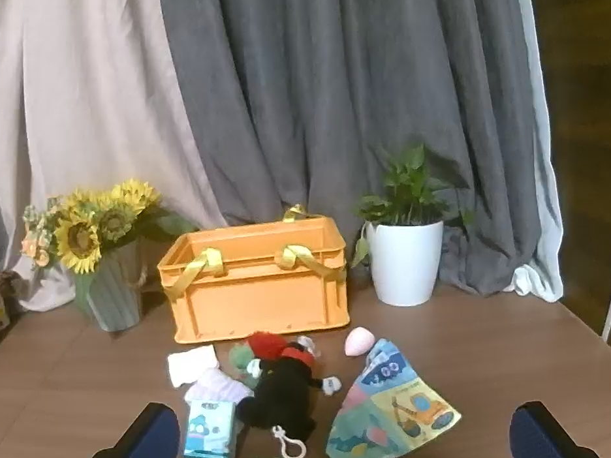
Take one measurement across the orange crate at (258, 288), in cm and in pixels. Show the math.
True span ≈ 28.7 cm
Edge pixels: (161, 287), (347, 263)
Span in pixels = √((347 − 161)² + (287 − 263)²) = 188 px
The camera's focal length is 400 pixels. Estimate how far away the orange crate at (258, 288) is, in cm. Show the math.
Depth = focal length × true span ÷ span in pixels = 400 × 28.7 ÷ 188 = 61.1 cm
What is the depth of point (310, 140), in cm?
73.7
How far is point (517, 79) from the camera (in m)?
0.574
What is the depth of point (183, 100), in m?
0.721
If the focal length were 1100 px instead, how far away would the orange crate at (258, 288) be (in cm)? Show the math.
Depth = focal length × true span ÷ span in pixels = 1100 × 28.7 ÷ 188 = 167.9 cm
